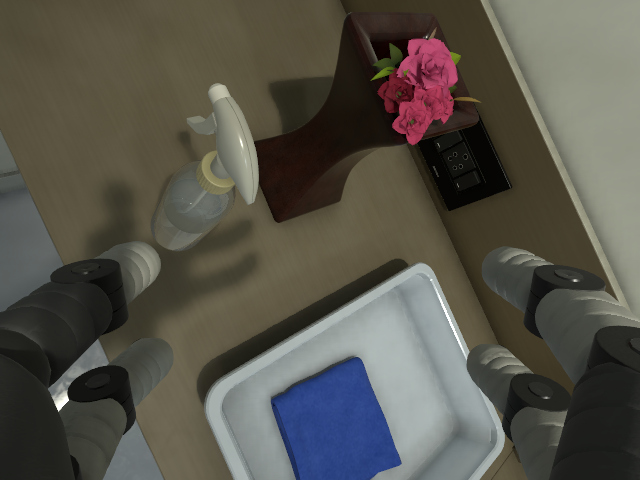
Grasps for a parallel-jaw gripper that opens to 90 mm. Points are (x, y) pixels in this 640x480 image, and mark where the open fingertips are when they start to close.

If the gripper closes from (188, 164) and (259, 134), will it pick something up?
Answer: Yes

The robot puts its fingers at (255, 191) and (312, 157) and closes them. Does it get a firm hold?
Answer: No

